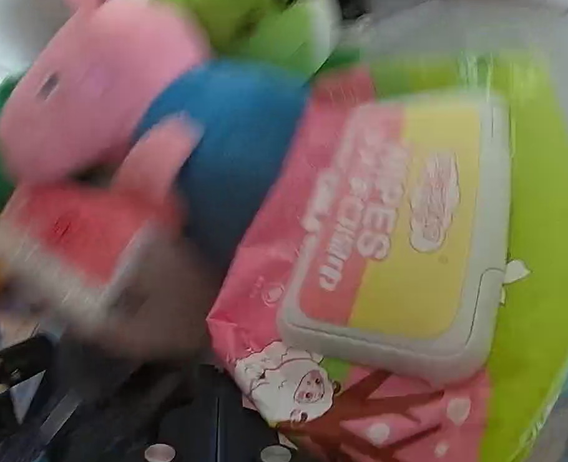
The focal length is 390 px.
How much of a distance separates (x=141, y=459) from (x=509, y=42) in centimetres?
43.2

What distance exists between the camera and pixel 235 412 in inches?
3.77

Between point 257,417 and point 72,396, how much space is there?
119mm

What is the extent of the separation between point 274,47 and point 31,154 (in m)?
0.155

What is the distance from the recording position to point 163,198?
0.160 meters

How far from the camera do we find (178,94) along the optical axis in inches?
6.56

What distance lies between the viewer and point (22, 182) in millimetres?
178

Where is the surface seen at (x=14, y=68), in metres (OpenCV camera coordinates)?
(-0.486, -0.332, 0.551)

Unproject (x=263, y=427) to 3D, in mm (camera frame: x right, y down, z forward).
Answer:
(-4, 51, 90)

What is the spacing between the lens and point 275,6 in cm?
20.6

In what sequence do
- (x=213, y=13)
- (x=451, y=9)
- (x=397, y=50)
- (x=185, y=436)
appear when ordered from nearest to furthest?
(x=185, y=436) < (x=213, y=13) < (x=397, y=50) < (x=451, y=9)

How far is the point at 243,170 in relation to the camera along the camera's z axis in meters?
0.159

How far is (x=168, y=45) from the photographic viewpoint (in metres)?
0.170

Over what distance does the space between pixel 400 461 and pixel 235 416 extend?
46 mm

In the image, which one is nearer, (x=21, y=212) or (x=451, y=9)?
(x=21, y=212)

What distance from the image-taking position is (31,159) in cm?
17.1

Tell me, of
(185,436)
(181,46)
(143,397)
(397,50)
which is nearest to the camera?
(185,436)

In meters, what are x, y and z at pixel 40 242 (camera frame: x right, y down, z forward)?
(-0.109, 0.002, 0.149)

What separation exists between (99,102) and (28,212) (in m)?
0.065

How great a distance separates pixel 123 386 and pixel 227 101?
0.140 meters

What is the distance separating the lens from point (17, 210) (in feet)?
0.543

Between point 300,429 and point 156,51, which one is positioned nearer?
point 300,429

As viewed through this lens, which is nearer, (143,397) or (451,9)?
(143,397)
